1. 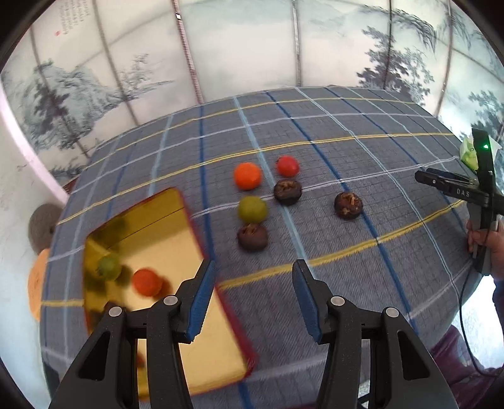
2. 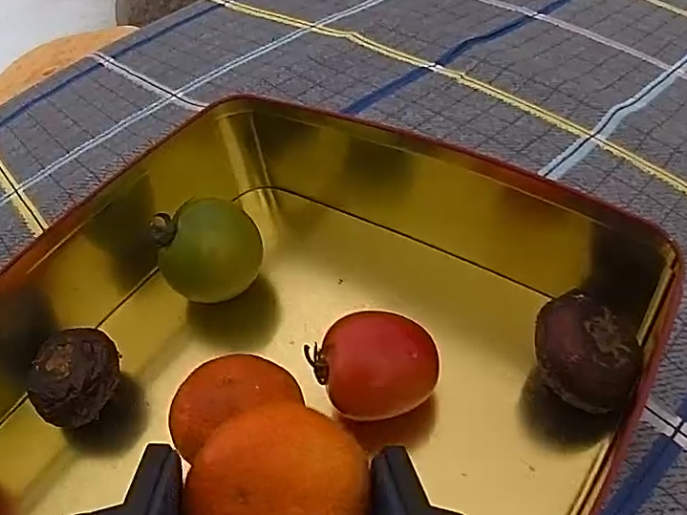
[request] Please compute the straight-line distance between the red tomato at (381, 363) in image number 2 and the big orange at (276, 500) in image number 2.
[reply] About 0.064 m.
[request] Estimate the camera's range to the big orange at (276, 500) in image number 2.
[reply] 0.101 m or so.
